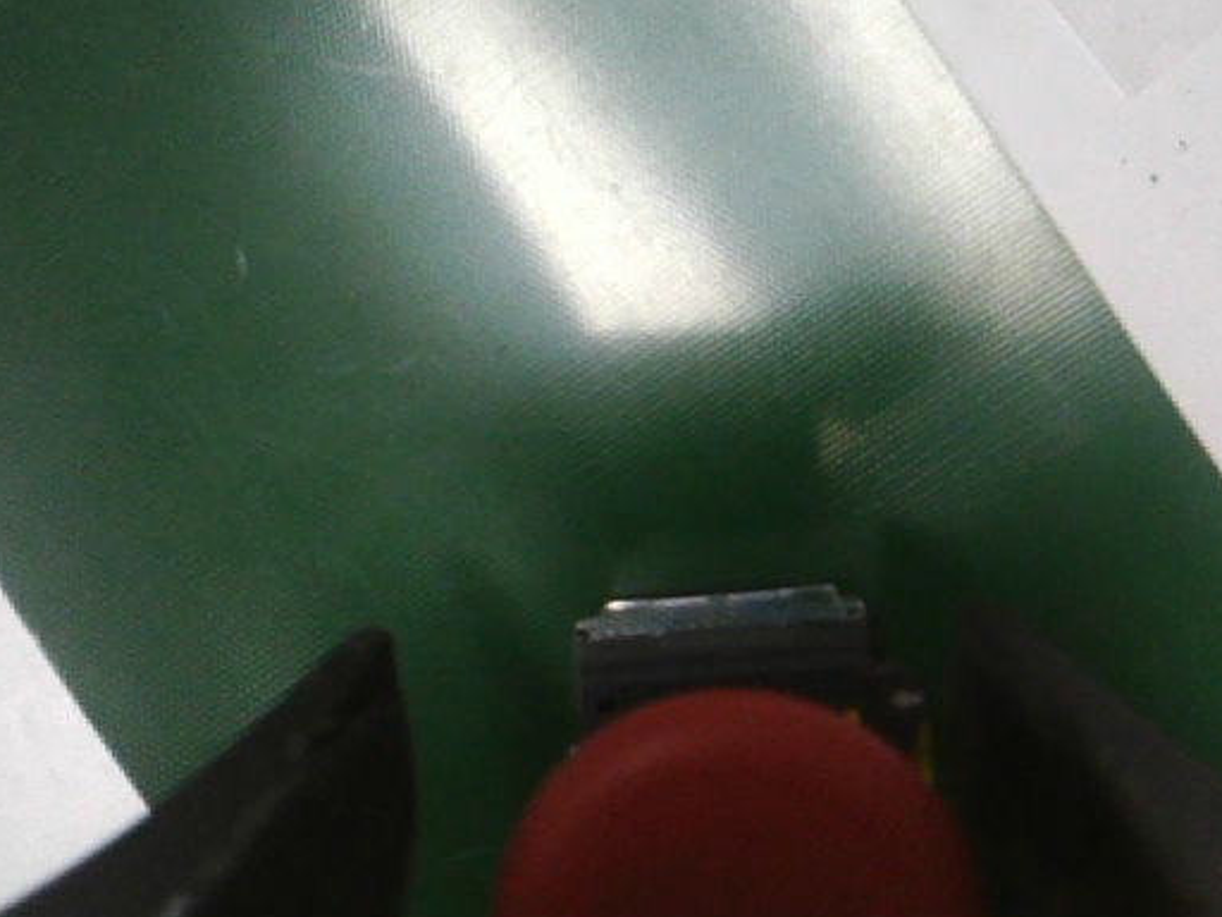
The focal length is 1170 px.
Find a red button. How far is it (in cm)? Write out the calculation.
Position in the image: (731, 841)
Opposite edges: (516, 840), (960, 840)
Size in the image = 960 - 516 = 444 px
Physical size ≈ 4.0 cm
Depth = focal length × physical size / size in the image = 1170 × 4.0 / 444 = 10.5 cm
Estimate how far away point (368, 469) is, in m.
0.167
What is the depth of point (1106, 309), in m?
0.159
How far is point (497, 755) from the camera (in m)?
0.165
